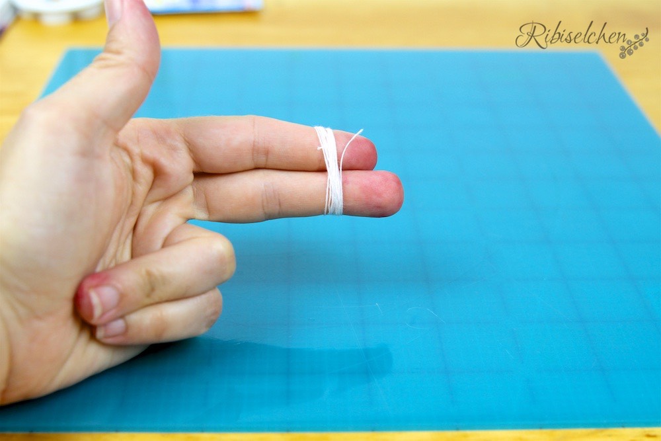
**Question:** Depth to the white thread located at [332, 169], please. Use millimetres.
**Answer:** It's 355 millimetres away.

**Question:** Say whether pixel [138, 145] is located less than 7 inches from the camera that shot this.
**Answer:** nope

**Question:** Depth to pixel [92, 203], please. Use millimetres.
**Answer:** Estimated at 314 millimetres.

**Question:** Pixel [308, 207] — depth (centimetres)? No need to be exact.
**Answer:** I'd estimate 36 centimetres.

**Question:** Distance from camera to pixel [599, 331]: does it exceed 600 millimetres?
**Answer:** nope

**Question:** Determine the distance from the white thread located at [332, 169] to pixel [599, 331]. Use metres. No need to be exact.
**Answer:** Roughly 0.11 metres.

